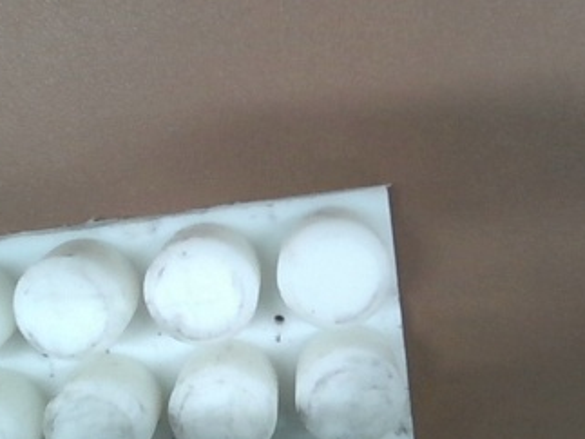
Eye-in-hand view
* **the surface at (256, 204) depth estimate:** 18.0 cm.
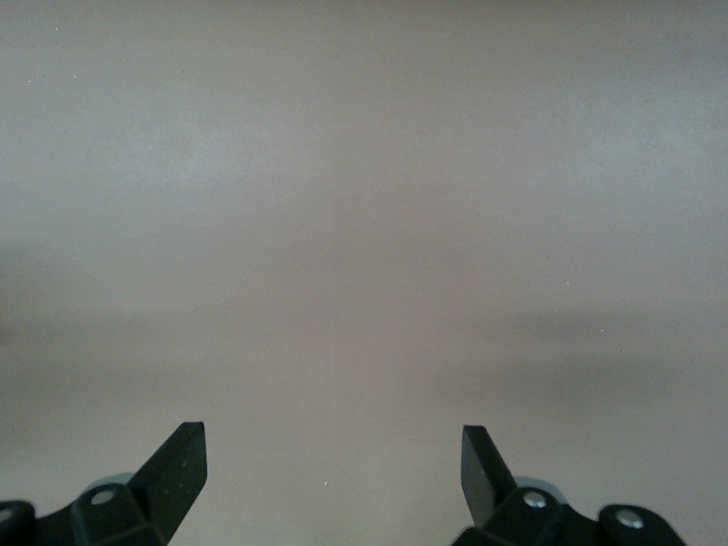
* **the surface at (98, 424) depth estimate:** 60.6 cm.
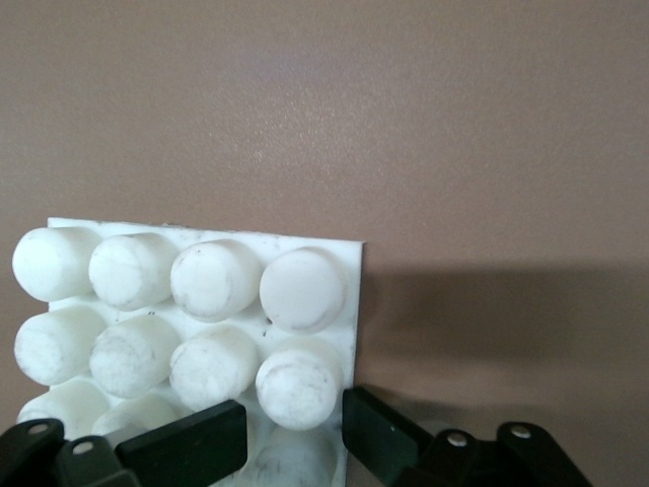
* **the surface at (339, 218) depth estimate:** 14.4 cm.
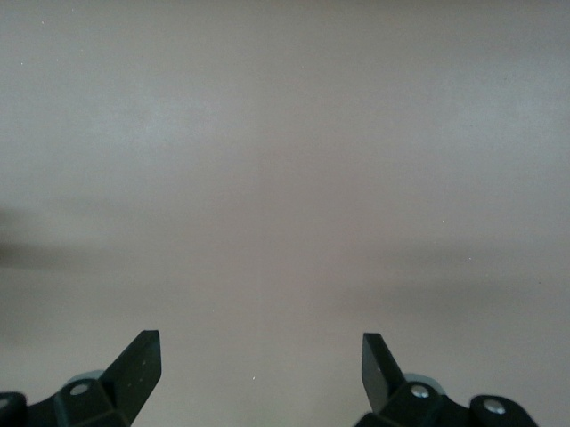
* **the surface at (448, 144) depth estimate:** 54.9 cm.
